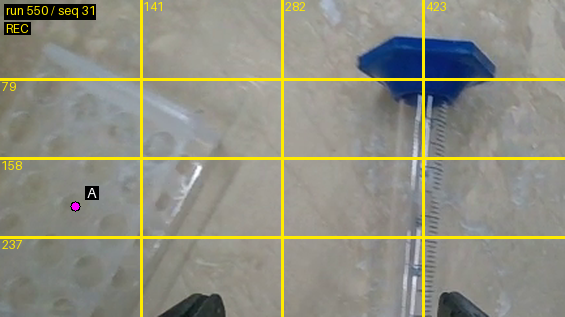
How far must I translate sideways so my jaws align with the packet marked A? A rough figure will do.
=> 0.12 metres left
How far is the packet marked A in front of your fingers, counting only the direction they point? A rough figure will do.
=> About 0.09 metres
